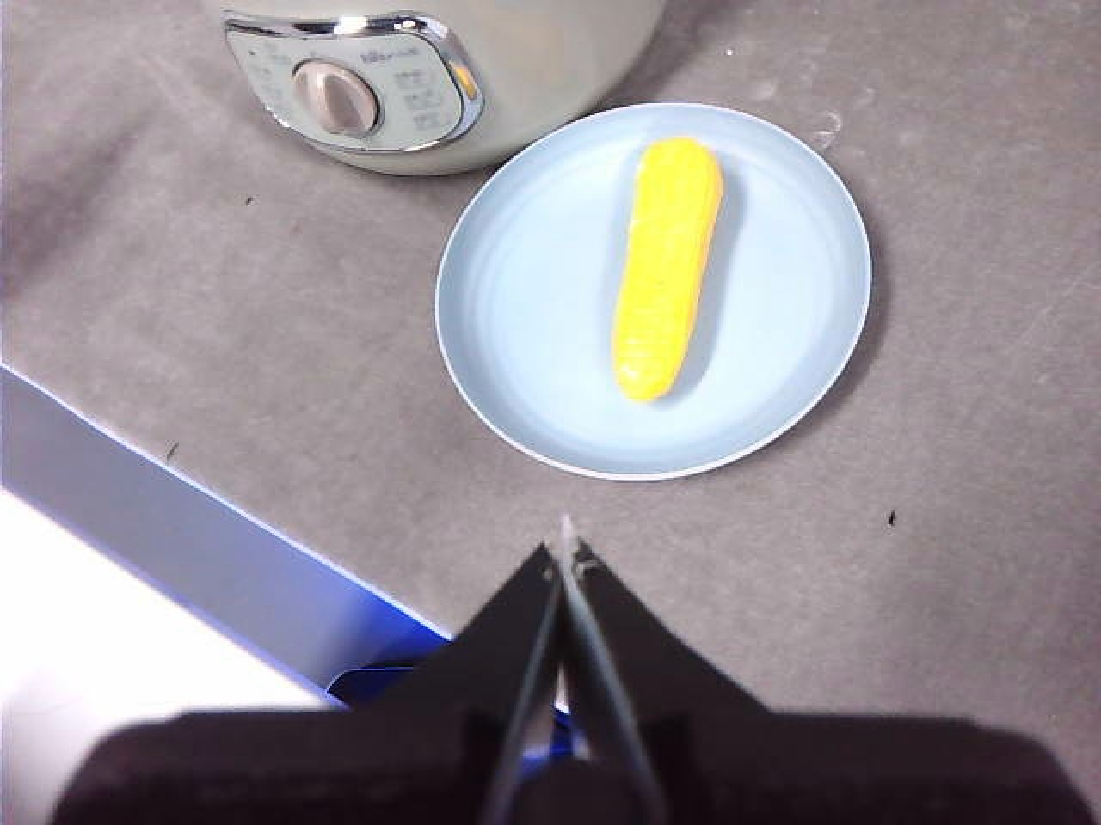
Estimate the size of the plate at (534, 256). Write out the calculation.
Actual size: about 20.0 cm
Edge pixels: (437, 291), (869, 291)
Size in the image = 869 - 437 = 432 px
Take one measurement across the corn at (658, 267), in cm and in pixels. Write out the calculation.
Actual size: about 3.4 cm
Edge pixels: (626, 263), (701, 274)
Size in the image = sqrt((701 - 626)^2 + (274 - 263)^2) = 76 px
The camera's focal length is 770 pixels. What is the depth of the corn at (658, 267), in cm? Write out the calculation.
Distance from the camera = focal length * actual size / size in the image = 770 * 3.4 / 76 = 34.4 cm
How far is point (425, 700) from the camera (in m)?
0.08
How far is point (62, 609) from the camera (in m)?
0.44
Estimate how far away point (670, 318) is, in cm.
33.4
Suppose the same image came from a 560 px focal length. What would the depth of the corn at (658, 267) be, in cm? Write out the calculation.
Distance from the camera = focal length * actual size / size in the image = 560 * 3.4 / 76 = 25.1 cm
